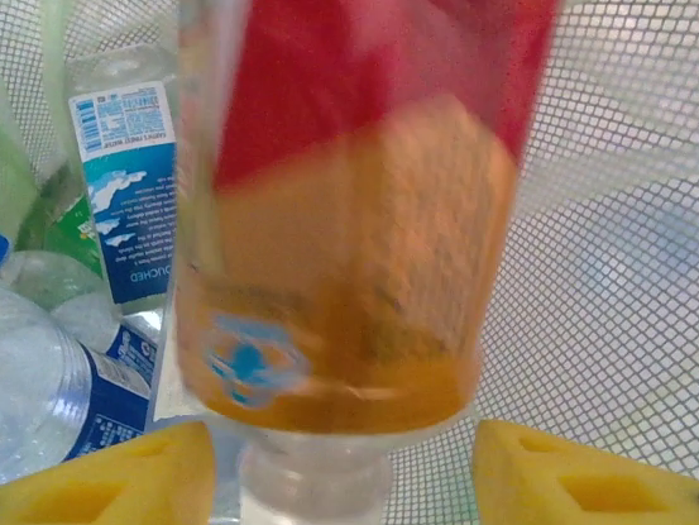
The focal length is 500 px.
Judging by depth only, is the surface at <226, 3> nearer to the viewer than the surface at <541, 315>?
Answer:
Yes
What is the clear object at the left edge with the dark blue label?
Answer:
It is a clear plastic bottle.
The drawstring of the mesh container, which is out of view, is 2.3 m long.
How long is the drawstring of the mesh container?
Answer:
The drawstring is 2.3 m long.
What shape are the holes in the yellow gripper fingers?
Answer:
The holes in the yellow fingers look roughly four-sided.
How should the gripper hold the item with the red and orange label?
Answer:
Gently, without crushing it.
